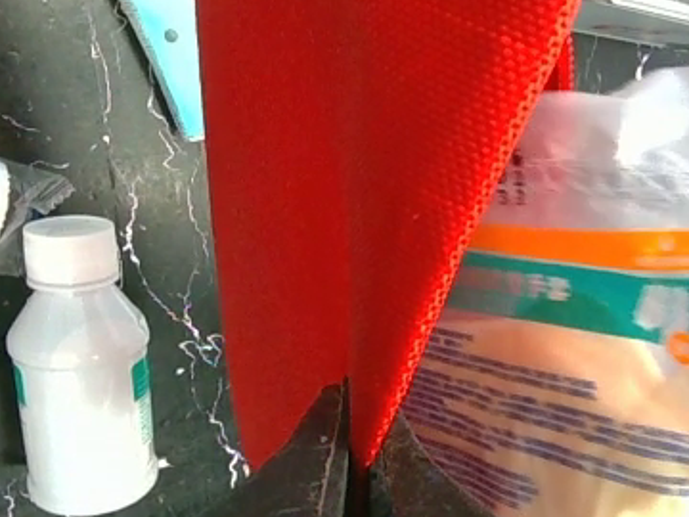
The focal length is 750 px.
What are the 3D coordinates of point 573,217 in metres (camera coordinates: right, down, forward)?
(0.040, -0.007, 0.130)

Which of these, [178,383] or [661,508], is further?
[178,383]

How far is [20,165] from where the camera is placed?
0.24 meters

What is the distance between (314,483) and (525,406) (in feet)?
0.18

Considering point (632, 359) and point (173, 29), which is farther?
point (173, 29)

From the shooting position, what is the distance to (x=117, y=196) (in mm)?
281

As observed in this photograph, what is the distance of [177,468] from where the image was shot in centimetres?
32.8

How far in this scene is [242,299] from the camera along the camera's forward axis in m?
0.17

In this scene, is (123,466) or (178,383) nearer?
(123,466)

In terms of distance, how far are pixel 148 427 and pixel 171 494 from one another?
75 mm

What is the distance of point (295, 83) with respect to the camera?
13.3cm

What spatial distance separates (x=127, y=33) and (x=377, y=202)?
0.20 m

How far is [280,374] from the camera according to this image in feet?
0.53

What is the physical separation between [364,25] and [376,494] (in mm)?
61

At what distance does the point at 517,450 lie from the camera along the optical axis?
0.13 metres

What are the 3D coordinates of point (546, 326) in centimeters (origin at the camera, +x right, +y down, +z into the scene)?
(3.6, 1.2, 13.1)

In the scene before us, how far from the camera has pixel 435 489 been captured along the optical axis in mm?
90
